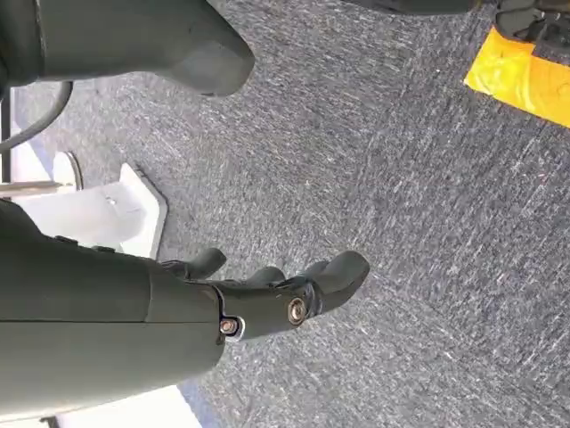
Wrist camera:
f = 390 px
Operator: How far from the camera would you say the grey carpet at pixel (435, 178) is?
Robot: 24.1 inches
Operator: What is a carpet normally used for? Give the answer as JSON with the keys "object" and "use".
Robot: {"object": "carpet", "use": "covering a floor"}
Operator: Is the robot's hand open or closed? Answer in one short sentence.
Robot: The robot's hand is open.
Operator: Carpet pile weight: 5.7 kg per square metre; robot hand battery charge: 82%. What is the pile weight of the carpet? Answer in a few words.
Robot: 5.7 kg per square metre
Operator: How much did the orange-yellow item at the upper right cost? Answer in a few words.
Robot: Can't tell from the photo.
